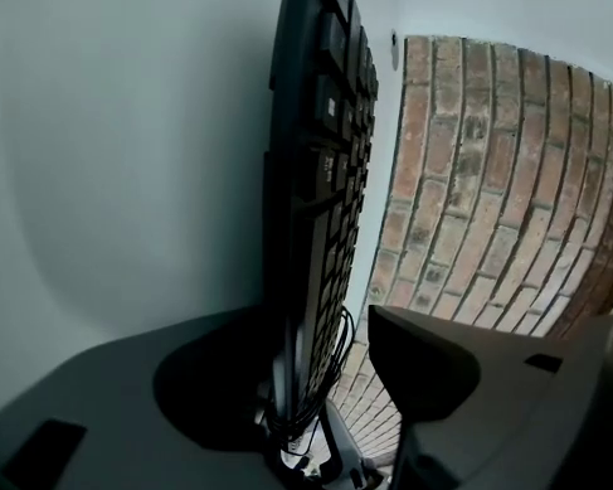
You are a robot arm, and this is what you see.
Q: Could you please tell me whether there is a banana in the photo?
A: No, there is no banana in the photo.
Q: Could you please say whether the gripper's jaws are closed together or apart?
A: The gripper's jaws are apart.
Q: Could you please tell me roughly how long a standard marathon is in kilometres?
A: A standard marathon is about 42.2 kilometres long.
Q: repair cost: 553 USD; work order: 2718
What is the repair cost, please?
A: 553 USD
Q: Verify: point (447, 187) has smaller depth from the camera than point (384, 272).
A: Yes.
Q: Tell me the distance between the camera and point (496, 251). [centimetres]
A: 35.7 centimeters.
Q: camera to point (399, 280) distance pls
[centimetres]
A: 53.5 centimeters.
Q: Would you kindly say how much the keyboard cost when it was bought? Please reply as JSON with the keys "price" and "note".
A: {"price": null, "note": "The photo can't show what the keyboard cost."}
Q: From the camera's point of view, is the brick wall located at (499, 175) more than 20 centimeters away?
A: Yes.
